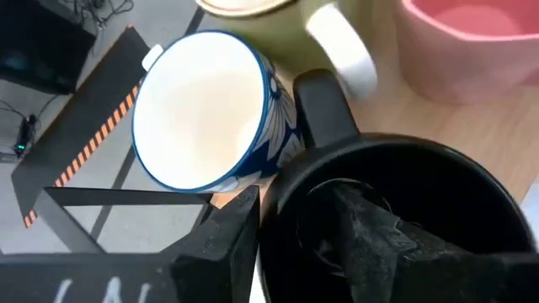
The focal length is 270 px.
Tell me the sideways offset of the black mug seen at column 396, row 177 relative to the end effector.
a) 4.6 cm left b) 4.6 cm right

b)

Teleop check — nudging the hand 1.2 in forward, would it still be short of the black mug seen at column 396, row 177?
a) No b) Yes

a)

